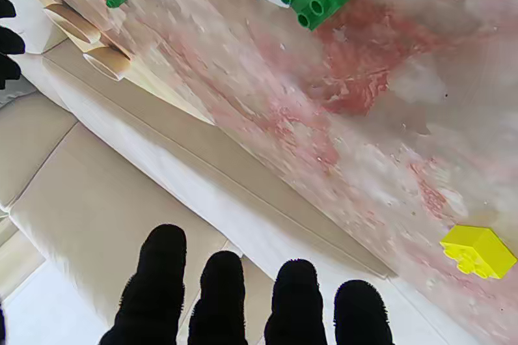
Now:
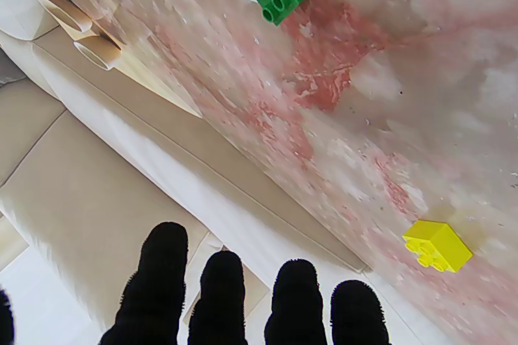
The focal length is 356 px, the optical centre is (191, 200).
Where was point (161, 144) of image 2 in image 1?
[174, 153]
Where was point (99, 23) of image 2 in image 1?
[107, 34]
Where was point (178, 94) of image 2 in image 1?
[191, 102]
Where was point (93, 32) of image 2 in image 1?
[102, 43]
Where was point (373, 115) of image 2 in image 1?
[411, 119]
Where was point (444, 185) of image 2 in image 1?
[490, 189]
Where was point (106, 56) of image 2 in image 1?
[116, 67]
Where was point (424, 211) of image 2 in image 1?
[463, 215]
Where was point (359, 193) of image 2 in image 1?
[389, 198]
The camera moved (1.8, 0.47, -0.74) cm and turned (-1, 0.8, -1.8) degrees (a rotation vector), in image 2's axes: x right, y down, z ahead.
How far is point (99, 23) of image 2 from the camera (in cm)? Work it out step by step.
In image 1: (107, 34)
Lens distortion: small
With the camera's turn undone = (107, 34) rotated by (1, -0.8, 1.8) degrees = (106, 23)
Parallax in x = 106 − 99 = 7 px, too small to triangulate
Depth ≈ 63.6 cm
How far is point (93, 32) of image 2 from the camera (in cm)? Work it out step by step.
In image 1: (102, 43)
Lens distortion: small
With the camera's turn undone = (102, 43) rotated by (1, -0.8, 1.8) degrees = (101, 32)
Parallax in x = 101 − 93 = 8 px, too small to triangulate
Depth ≈ 72.2 cm
